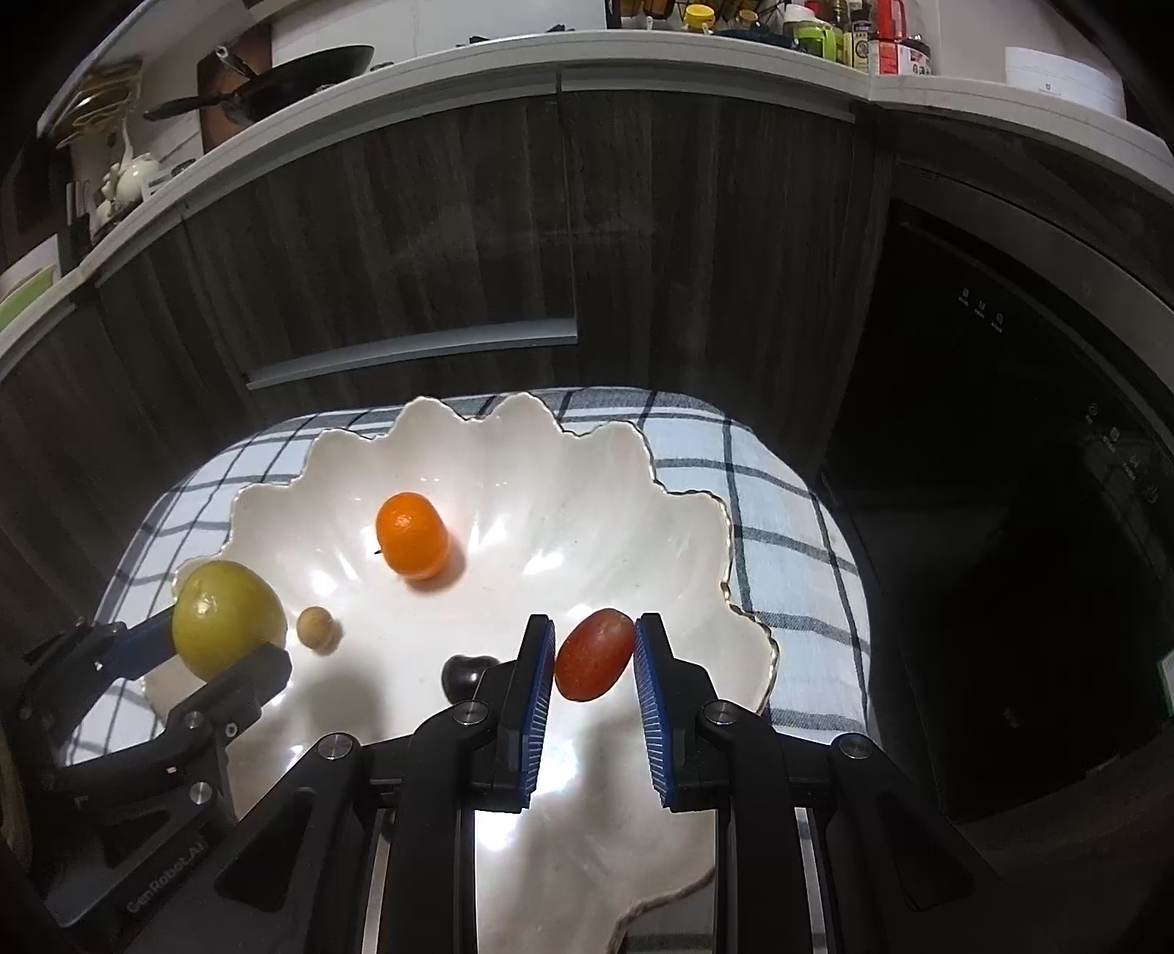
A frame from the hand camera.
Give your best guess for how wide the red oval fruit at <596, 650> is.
0.7 inches

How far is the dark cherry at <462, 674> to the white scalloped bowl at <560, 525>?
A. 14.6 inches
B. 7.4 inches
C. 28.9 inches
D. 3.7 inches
D

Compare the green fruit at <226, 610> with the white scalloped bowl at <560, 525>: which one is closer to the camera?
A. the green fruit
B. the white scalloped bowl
A

